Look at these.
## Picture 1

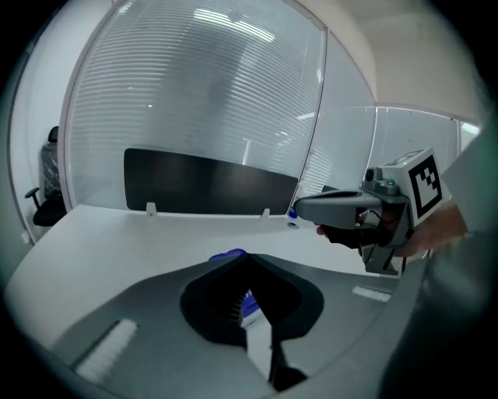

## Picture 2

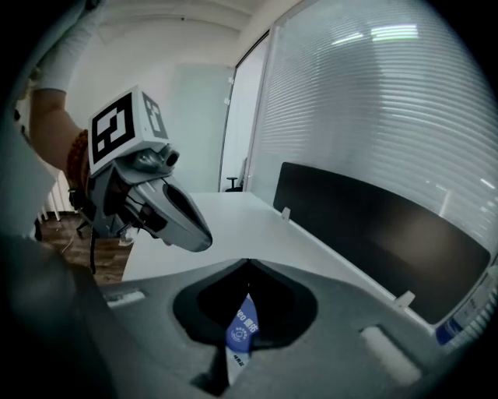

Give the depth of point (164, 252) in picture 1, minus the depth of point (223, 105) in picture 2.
-38.5 inches
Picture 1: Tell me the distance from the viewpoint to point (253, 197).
approximately 21.0 inches
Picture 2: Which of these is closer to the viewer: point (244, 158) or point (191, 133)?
point (191, 133)
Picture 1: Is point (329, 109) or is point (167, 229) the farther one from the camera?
point (329, 109)
